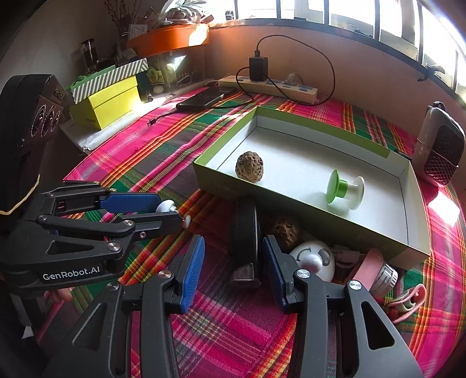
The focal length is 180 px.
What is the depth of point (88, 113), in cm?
31.2
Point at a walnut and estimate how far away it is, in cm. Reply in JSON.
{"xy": [249, 167], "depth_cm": 16.1}
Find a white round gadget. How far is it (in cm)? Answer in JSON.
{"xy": [313, 258], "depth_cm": 10.3}
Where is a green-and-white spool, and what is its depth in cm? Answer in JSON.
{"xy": [345, 187], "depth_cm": 14.0}
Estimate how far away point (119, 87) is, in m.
0.321
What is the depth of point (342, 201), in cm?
15.9
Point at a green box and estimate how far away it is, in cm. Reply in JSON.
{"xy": [221, 183], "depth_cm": 15.3}
